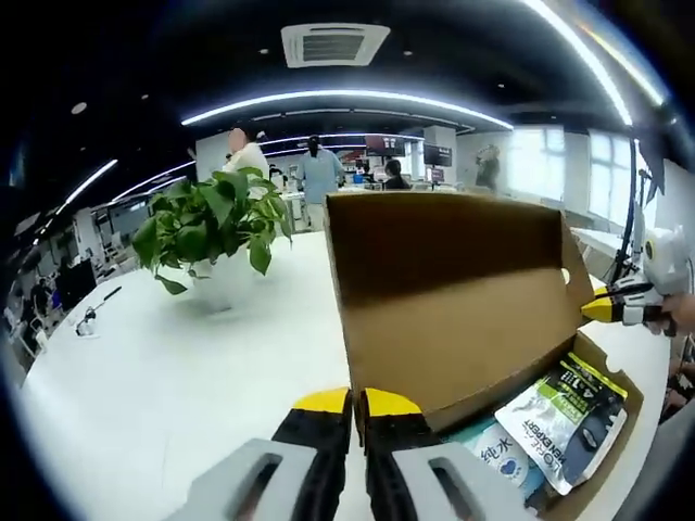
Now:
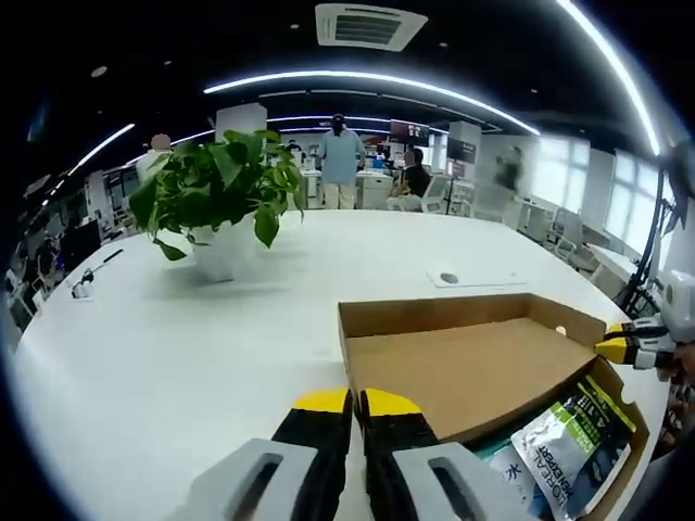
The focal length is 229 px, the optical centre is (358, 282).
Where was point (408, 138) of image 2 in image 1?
[385, 150]
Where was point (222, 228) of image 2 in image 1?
[219, 261]
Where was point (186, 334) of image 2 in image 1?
[196, 362]
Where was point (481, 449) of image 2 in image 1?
[470, 427]
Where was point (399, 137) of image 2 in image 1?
[375, 150]
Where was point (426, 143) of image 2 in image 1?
[402, 153]
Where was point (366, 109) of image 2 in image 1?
[340, 125]
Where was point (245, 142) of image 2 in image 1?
[232, 180]
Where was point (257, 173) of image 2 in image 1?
[246, 207]
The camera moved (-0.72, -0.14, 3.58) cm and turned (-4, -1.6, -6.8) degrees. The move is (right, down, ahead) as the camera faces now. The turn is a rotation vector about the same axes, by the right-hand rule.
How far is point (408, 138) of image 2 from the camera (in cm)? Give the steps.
In image 1: (385, 150)
Lens distortion: too large to triangulate
Depth by eye ~ 259.9 cm
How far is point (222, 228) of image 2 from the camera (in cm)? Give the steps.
In image 1: (219, 261)
Lens distortion: too large to triangulate
Depth by eye ~ 34.1 cm
